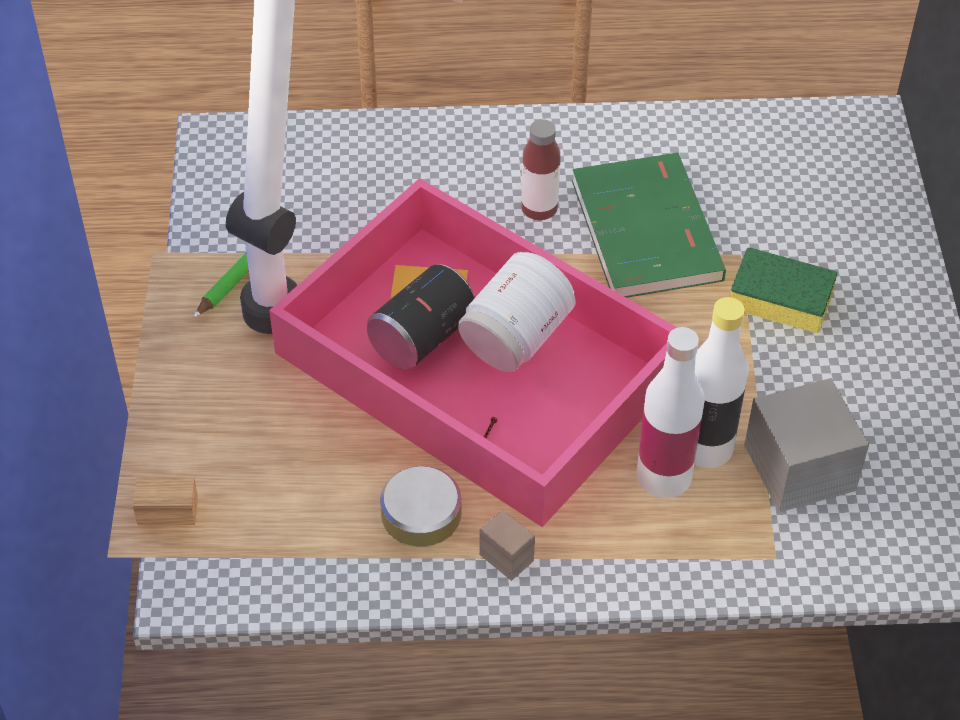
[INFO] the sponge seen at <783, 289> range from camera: 2.12m
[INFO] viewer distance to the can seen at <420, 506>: 1.94m
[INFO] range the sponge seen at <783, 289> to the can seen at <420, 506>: 0.51m
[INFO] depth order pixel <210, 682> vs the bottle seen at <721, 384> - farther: pixel <210, 682>
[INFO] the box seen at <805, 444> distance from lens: 1.93m
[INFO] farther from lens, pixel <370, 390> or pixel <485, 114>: pixel <485, 114>
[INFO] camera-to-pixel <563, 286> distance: 2.00m
